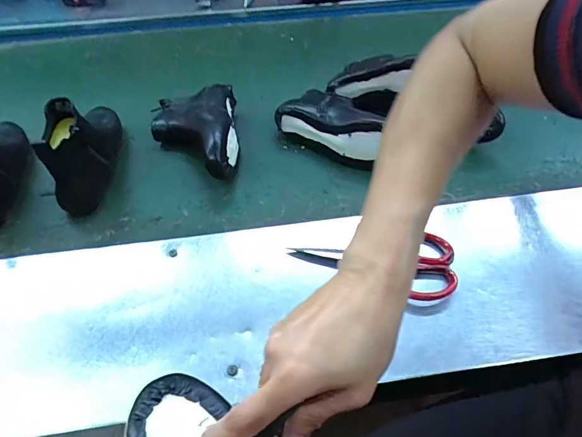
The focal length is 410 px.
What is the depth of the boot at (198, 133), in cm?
71.1
